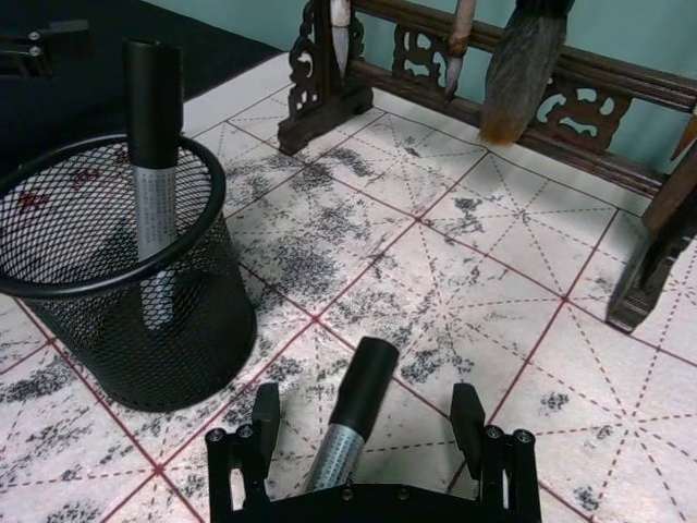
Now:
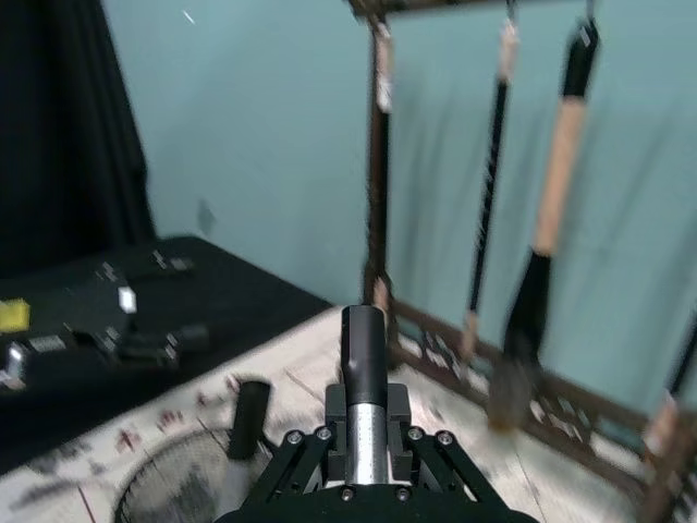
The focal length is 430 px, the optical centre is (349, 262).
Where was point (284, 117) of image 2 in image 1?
out of view
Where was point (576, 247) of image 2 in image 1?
out of view
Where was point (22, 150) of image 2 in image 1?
out of view
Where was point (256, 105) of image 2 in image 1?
out of view
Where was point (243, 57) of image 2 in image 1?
out of view
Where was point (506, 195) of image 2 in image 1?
out of view
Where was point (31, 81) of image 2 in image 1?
out of view
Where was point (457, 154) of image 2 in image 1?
out of view
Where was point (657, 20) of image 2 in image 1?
out of view
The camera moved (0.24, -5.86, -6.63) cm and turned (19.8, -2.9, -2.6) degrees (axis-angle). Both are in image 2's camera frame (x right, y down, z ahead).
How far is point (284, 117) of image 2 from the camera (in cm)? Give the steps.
Match in image 1: out of view, so can't triangulate
Estimated depth ~ 52.1 cm
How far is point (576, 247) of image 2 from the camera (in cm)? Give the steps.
Match in image 1: out of view, so can't triangulate
Estimated depth ~ 36.1 cm
